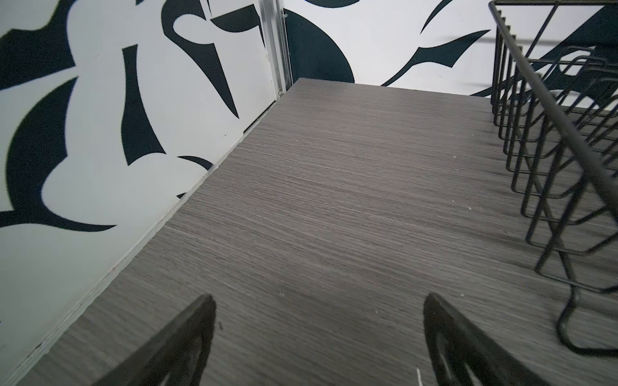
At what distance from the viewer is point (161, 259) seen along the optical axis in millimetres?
194

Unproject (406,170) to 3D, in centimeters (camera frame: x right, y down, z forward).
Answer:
(10.3, -1.5, 24.8)

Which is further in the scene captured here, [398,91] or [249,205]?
[398,91]

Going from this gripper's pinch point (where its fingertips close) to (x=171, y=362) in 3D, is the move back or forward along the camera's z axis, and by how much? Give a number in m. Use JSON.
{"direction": "back", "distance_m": 0.025}

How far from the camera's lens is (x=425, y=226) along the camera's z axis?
7.80 inches

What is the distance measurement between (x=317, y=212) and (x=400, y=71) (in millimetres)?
322

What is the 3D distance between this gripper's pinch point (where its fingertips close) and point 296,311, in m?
0.08

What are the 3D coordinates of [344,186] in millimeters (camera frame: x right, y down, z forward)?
(31, 2, 238)

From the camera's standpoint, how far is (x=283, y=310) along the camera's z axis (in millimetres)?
160

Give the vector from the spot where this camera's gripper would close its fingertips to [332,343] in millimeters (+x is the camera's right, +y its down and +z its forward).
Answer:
(11, 49, 51)

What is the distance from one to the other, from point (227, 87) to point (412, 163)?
30.4 centimetres

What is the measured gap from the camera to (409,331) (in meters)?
0.15

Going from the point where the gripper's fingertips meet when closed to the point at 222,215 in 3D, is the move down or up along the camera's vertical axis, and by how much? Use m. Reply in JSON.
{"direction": "up", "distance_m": 0.021}

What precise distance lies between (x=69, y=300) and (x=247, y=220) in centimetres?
19.6

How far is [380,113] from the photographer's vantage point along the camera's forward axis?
0.33 metres

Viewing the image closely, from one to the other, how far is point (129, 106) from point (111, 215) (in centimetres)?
11.4

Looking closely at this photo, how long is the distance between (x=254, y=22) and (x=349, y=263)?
408 millimetres

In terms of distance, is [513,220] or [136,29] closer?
[513,220]

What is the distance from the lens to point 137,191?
25.7 centimetres

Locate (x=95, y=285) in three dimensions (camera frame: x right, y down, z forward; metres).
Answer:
(-0.242, 0.103, 0.235)

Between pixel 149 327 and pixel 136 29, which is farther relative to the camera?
pixel 136 29

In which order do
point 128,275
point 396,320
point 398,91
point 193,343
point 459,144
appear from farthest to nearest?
point 398,91 → point 459,144 → point 128,275 → point 396,320 → point 193,343

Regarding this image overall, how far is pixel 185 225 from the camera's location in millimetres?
216

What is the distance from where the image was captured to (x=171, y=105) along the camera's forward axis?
27.4cm

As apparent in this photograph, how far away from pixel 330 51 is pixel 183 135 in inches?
11.80

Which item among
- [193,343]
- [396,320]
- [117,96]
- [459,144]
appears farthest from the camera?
[459,144]

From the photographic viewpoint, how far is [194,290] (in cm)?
17.4
